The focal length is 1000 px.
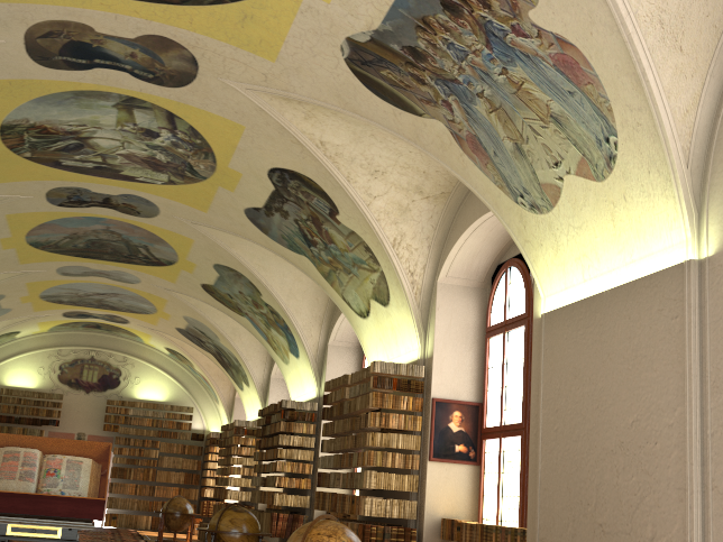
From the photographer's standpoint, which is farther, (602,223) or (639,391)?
(602,223)

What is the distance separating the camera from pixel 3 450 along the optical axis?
31.4 ft

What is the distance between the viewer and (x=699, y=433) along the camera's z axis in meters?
8.87

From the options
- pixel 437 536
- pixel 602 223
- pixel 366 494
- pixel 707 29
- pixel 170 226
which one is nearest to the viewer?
pixel 707 29

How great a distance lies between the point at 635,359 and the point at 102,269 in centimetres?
2102

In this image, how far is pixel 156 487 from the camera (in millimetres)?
38622

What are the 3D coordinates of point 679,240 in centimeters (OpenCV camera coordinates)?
(299, -29, 944)

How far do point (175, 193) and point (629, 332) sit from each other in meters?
12.0

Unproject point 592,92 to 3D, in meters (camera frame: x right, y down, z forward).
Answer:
(2.26, -1.75, 9.75)

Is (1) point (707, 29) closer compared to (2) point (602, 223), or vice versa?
(1) point (707, 29)

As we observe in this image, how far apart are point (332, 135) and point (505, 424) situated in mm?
5140

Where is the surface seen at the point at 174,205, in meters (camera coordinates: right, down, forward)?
(-3.95, -1.38, 20.90)

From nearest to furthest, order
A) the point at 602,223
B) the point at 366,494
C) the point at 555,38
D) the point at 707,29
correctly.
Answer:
the point at 707,29
the point at 555,38
the point at 602,223
the point at 366,494

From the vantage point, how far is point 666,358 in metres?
9.43

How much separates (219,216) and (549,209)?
10.4m

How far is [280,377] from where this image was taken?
1240 inches

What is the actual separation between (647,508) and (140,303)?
82.2 feet

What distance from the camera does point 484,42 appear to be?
10.5 metres

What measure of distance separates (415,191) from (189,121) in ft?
12.7

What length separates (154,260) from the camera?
26.2 m

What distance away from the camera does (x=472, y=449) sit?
16.1 meters

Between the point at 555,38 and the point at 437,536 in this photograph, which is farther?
the point at 437,536

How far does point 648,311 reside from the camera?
9.83m
